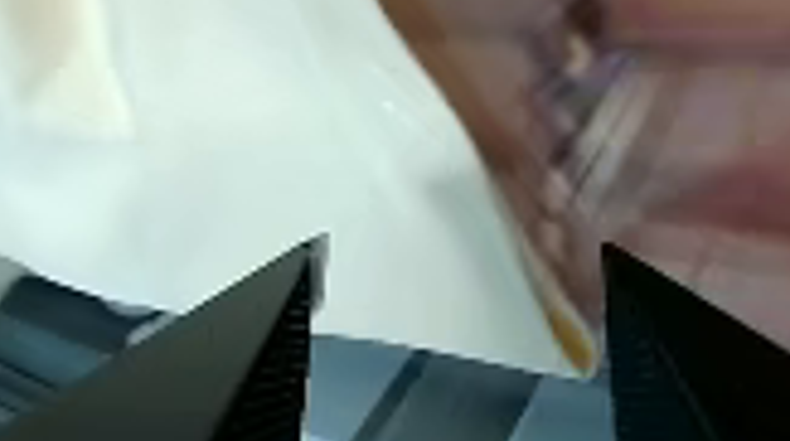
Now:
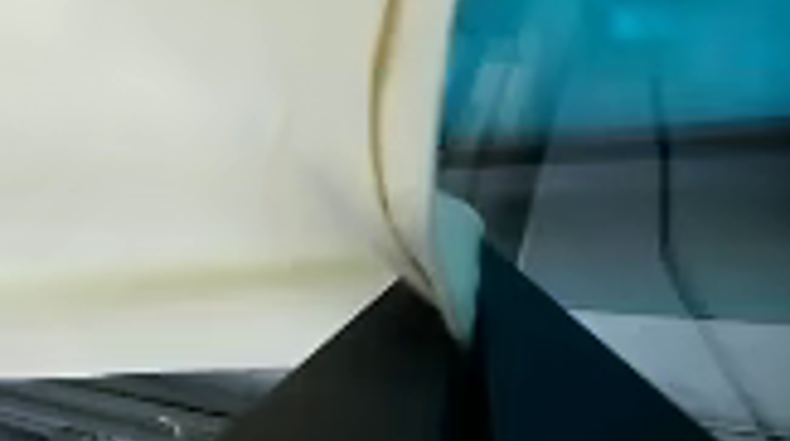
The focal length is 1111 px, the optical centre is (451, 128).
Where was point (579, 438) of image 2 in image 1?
on the gripper
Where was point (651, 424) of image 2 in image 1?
on the gripper
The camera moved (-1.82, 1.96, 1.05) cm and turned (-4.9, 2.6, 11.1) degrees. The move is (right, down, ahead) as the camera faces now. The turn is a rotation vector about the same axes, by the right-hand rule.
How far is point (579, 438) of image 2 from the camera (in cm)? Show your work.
In image 1: it moves with the camera, so can't triangulate
Estimated depth ≈ 10.6 cm
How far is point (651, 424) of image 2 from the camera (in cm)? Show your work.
In image 1: it moves with the camera, so can't triangulate
Estimated depth ≈ 10.9 cm
